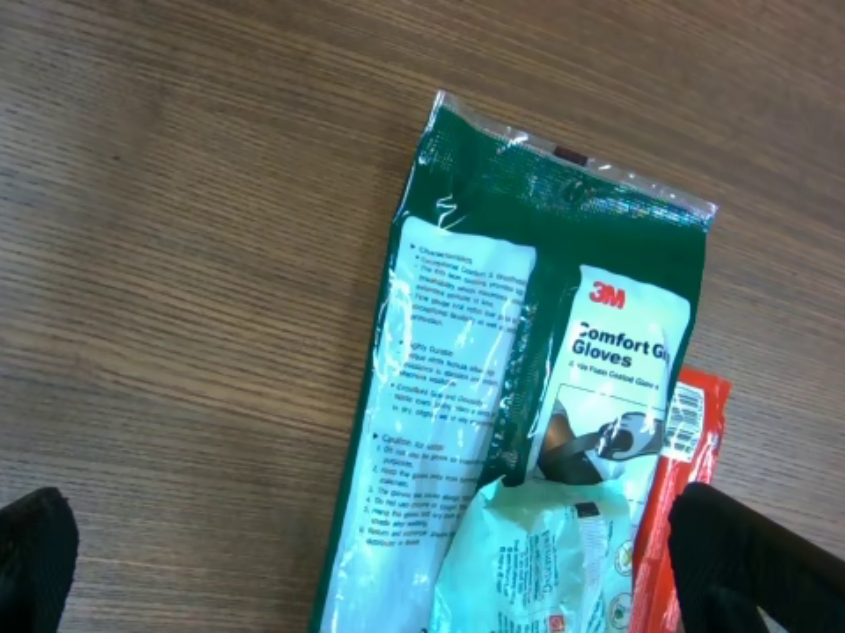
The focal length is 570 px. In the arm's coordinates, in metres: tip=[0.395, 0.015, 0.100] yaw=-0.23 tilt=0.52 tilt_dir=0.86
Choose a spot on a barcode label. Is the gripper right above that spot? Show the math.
Barcode label: at (687, 401)
Spot straight below the gripper: (292, 413)
Offset right in the image ≈ 0.164 m
Offset up in the image ≈ 0.001 m
Image right, in the arm's axes = (cos(yaw), sin(yaw)) = (cos(-0.23), sin(-0.23)) = (0.974, -0.228)
Image up, in the arm's axes = (-sin(yaw), cos(yaw)) = (0.228, 0.974)
Move = offset right × image right + offset up × image up = 0.164 × (0.974, -0.228) + 0.001 × (0.228, 0.974) = (0.160, -0.036) m
Goal = tip + move = (0.395, 0.015) + (0.160, -0.036) = (0.555, -0.021) m
Distance to move = √(0.160² + (-0.036)²) = 0.164 m
Lined up (within 0.02 m)? 0.164 ≥ 0.02, so no
